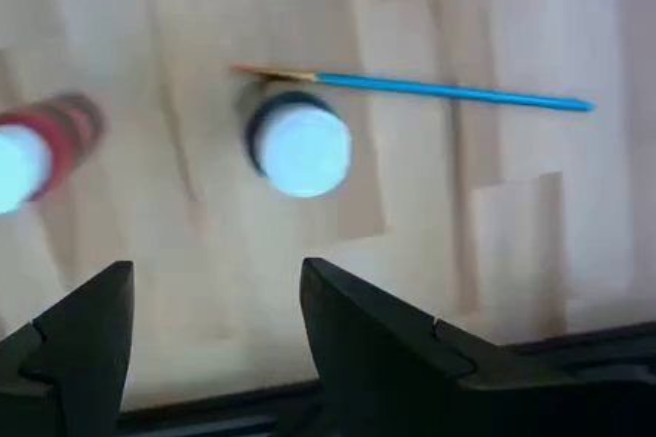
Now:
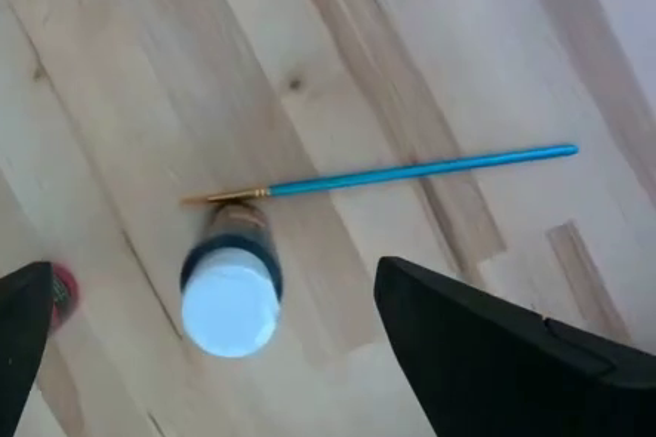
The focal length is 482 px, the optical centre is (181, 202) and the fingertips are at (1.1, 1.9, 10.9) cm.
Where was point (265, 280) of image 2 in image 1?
[343, 136]
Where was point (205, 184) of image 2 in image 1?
[255, 56]
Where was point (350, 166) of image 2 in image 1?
[395, 73]
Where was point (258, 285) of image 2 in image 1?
[339, 138]
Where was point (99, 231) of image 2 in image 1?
[138, 79]
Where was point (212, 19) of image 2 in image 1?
out of view
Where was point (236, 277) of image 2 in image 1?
[321, 127]
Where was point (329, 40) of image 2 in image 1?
out of view
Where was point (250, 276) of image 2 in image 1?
[334, 129]
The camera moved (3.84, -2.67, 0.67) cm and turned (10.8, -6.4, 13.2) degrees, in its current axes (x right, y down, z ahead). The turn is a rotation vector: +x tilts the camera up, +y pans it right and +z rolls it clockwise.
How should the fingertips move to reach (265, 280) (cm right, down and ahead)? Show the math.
In image 1: (343, 136)
Lens distortion: small
Corrected for the turn = (343, 136) rotated by (-10.8, 6.4, -13.2) degrees = (392, 183)
Parallax in x = 392 - 265 = 127 px
Pixels from centre = 392 - 181 = 211 px
Depth = (focal length · move right - pixels from centre · move ahead) / parallax = (482 · 3.84 - 211 · 0.67) / 127 = (1850.88 - 141.37) / 127 = 1709.51 / 127 = 13.5 cm
Right of the camera = (x - centre x) · depth / focal length = (265 - 181) · 13.5 / 482 = 2.4 cm
Down from the camera = (y - centre y) · depth / focal length = (280 - 202) · 13.5 / 482 = 2.2 cm
Offset = (right, down, depth) - fingertips = (2.4, 2.2, 13.5) - (1.1, 1.9, 10.9) = (1.3, 0.3, 2.6) cm
Would the fingertips close on that exact spot? no
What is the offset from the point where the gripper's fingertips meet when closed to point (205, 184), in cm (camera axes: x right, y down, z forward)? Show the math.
In image 1: (255, 56)
Lens distortion: small
Corrected for the turn = (255, 56) rotated by (-10.8, 6.4, -13.2) degrees = (282, 130)
Parallax in x = 282 - 205 = 77 px
Pixels from centre = 282 - 181 = 101 px
Depth = (focal length · move right - pixels from centre · move ahead) / parallax = (482 · 3.84 - 101 · 0.67) / 77 = (1850.88 - 67.67) / 77 = 1783.21 / 77 = 23.2 cm
Right of the camera = (x - centre x) · depth / focal length = (205 - 181) · 23.2 / 482 = 1.2 cm
Down from the camera = (y - centre y) · depth / focal length = (184 - 202) · 23.2 / 482 = -0.9 cm
Offset = (right, down, depth) - fingertips = (1.2, -0.9, 23.2) - (1.1, 1.9, 10.9) = (0.1, -2.8, 12.3) cm
Would the fingertips close on that exact spot? no
